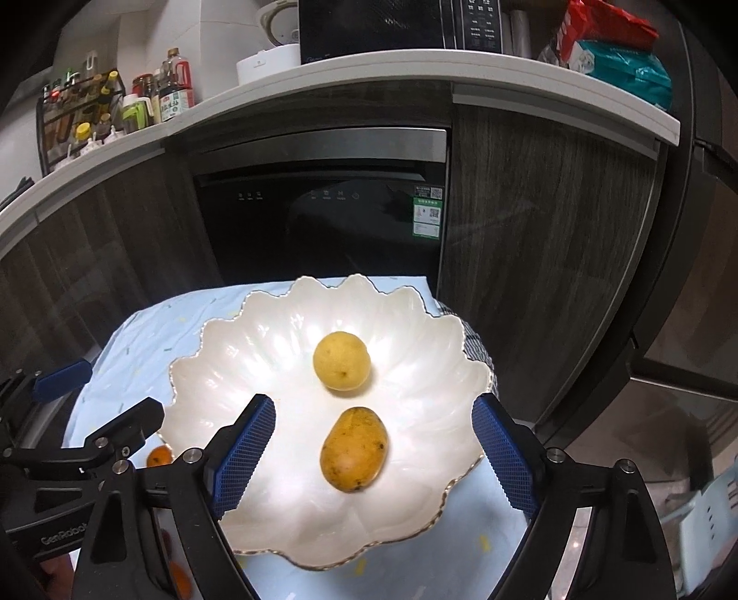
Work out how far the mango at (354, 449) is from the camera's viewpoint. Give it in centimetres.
19.2 centimetres
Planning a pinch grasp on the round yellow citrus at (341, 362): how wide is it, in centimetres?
5.3 centimetres
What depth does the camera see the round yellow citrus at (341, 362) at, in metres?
0.245 metres
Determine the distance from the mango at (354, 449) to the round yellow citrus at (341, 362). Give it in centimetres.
7.9 centimetres
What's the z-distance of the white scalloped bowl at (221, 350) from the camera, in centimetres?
27.1 centimetres
